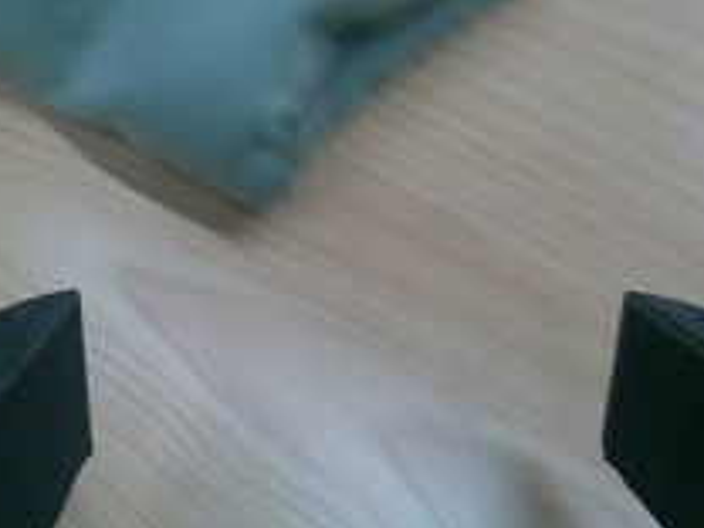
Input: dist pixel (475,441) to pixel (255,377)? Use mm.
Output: 39 mm
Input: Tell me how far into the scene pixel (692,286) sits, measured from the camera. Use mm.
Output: 145 mm
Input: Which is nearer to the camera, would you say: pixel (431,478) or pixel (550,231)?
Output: Pixel (431,478)
